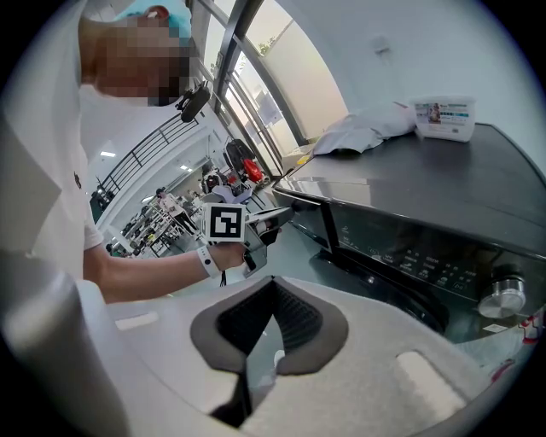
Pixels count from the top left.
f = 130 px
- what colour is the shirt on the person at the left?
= the shirt is white.
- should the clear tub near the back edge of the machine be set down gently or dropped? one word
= gently
- Tell me the distance between the camera and the spot @ 309,216. In metres, please. Number only.
= 0.26
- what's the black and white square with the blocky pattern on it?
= it's a printed fiducial marker.
- I'd like to know which is nearer the camera: the spot @ 363,129 or the point at 296,152.
= spot @ 363,129
- Along the viewing direction, how far away is the point at 264,154, in metres? Number only.
= 2.66
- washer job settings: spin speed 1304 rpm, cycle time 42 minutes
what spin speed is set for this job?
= the spin speed is set to 1304 rpm.
